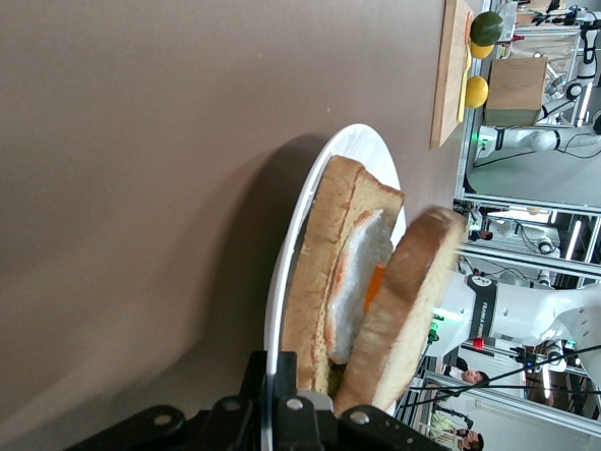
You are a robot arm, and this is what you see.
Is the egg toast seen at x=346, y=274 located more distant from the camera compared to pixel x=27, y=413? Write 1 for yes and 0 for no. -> 1
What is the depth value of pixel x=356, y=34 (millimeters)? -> 282 millimeters
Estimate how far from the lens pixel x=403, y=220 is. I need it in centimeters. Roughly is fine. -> 32 centimeters
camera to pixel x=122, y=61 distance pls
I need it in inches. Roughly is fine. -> 4 inches
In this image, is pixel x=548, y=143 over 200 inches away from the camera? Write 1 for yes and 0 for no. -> 0
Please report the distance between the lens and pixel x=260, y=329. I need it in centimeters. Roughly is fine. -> 22 centimeters
